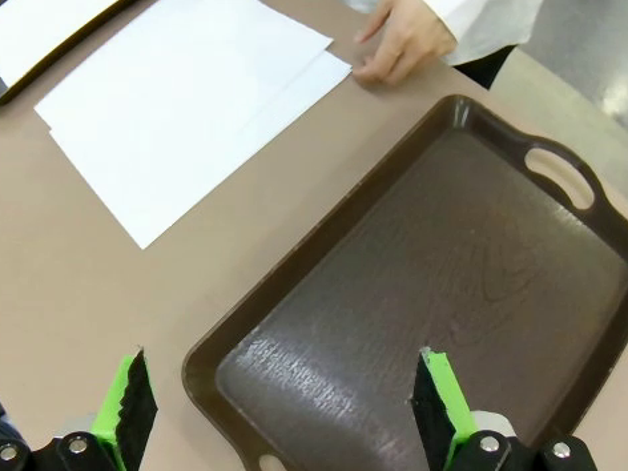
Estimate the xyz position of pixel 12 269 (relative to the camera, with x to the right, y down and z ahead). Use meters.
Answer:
(-0.318, 0.038, 0.439)

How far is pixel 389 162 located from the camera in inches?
17.35

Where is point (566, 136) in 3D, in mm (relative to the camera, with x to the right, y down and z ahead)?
(891, -339, 1506)

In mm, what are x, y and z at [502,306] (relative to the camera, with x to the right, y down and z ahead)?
(169, 64, 406)

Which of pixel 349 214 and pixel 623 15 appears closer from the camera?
pixel 349 214

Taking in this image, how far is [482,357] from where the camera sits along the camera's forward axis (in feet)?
1.282

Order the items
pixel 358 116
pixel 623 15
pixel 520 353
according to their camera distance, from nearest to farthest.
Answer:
1. pixel 520 353
2. pixel 358 116
3. pixel 623 15

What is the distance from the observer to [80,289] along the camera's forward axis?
1.409ft

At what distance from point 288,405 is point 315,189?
0.202 metres

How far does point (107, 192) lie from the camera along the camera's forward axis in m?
0.468

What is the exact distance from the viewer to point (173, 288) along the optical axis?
428 mm

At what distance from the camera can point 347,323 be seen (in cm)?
40.6

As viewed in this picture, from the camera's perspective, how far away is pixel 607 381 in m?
0.382

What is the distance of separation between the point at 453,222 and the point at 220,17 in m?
0.379

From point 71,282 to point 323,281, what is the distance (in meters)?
0.249

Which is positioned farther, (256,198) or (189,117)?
(189,117)

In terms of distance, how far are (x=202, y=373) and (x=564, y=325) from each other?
1.066 ft

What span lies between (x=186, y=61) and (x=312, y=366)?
37.3 cm

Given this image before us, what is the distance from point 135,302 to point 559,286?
0.398 metres

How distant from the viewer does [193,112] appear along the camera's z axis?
50.0cm

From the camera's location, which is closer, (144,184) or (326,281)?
(326,281)

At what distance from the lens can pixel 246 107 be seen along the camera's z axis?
0.499m

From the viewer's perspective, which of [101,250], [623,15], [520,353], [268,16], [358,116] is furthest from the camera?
[623,15]
